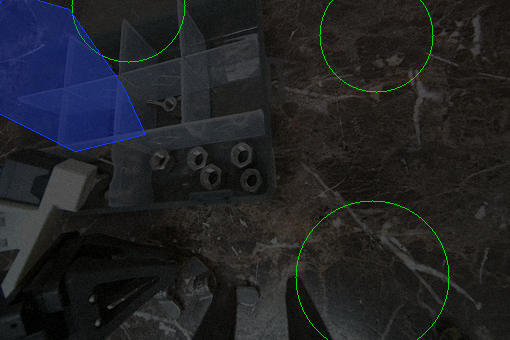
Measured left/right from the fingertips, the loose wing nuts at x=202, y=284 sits 5.4 centimetres to the left.
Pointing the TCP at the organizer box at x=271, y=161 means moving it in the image up.
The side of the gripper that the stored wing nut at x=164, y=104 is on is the left.
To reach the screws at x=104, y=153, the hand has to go left.
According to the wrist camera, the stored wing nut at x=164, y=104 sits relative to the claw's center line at 3.5 centimetres up.
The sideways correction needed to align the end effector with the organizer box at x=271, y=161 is 1.0 centimetres to the right.
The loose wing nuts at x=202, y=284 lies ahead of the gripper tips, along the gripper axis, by 7.4 centimetres.
